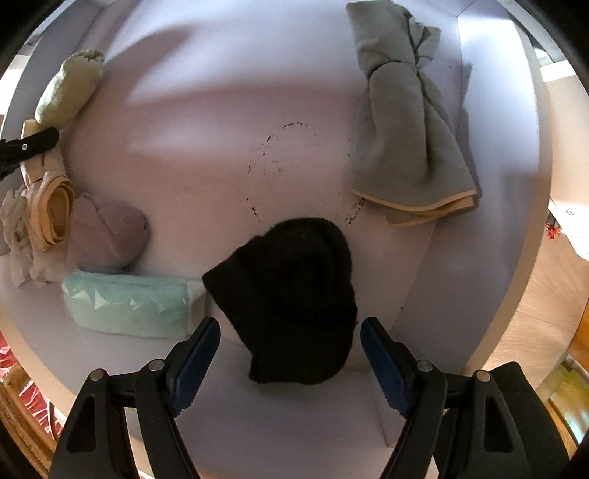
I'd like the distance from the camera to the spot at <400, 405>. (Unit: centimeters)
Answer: 5.9
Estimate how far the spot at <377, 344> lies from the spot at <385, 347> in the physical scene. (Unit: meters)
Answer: 0.006
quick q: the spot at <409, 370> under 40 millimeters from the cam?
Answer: no
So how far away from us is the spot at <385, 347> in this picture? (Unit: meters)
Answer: 0.083
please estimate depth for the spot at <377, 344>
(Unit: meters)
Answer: 0.088
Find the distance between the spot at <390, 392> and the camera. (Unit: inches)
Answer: 2.7
